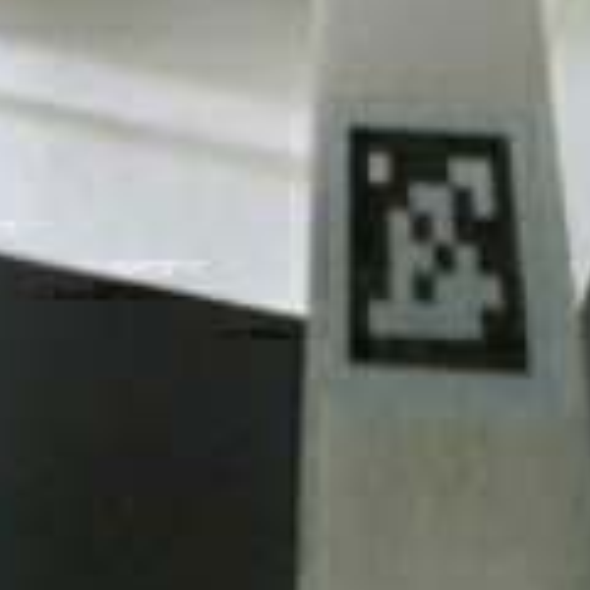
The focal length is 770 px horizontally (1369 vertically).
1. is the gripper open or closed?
can't tell, no clear gripper in view
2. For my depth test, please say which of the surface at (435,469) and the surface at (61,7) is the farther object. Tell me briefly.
The surface at (61,7) is deeper.
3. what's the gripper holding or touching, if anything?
i can't see a gripper clearly holding or touching anything here.
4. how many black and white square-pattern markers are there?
just one
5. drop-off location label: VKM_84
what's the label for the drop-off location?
the drop-off location label is VKM_84.
